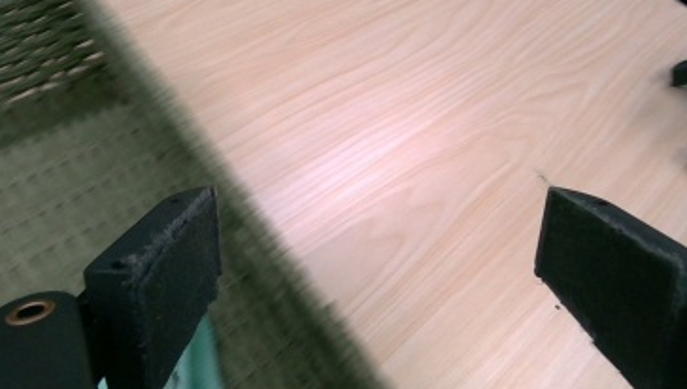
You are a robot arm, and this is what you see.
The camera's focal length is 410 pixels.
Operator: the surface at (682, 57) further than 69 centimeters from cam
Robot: No.
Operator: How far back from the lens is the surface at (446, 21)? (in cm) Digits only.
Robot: 37.9
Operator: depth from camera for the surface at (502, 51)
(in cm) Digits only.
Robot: 37.0
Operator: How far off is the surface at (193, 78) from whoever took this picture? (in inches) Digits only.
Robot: 12.2
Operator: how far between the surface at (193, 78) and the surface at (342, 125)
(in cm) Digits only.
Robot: 12.0
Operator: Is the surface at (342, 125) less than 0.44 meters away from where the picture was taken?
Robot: Yes.
